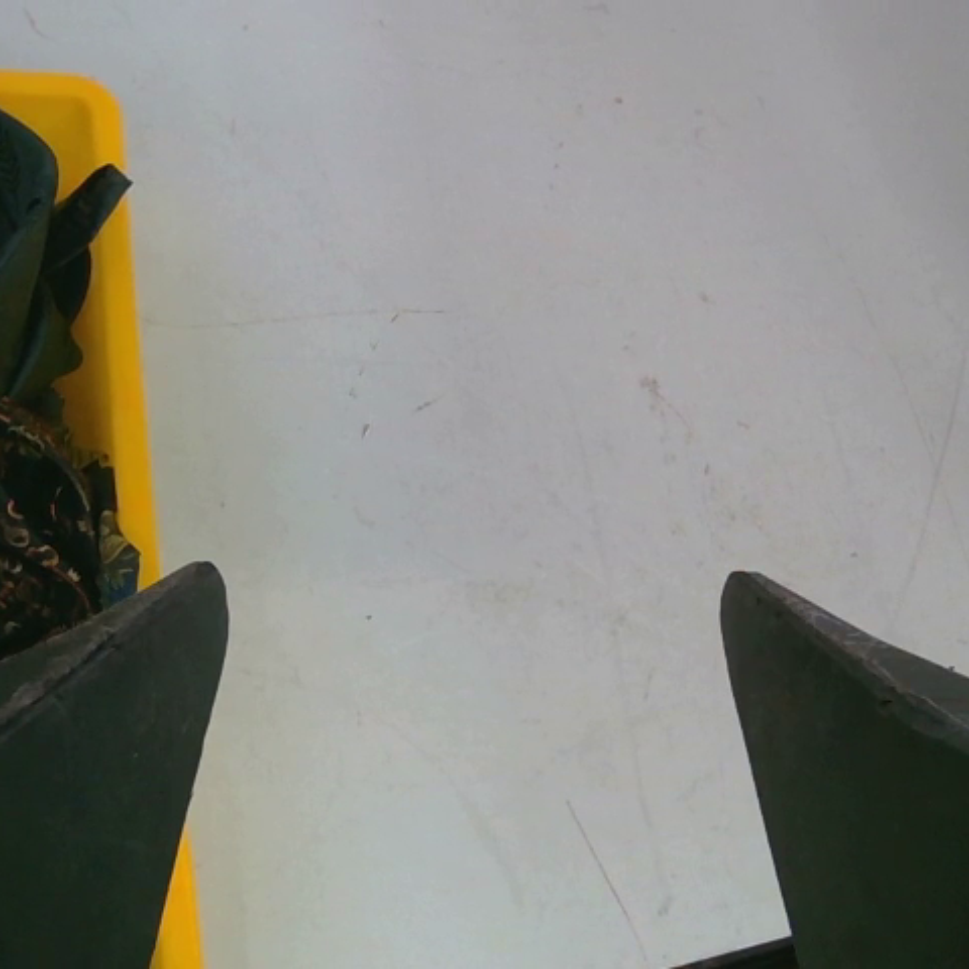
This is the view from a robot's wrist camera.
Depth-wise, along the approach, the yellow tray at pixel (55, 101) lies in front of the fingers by 0.25 metres.
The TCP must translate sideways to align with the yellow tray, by 0.16 metres left.
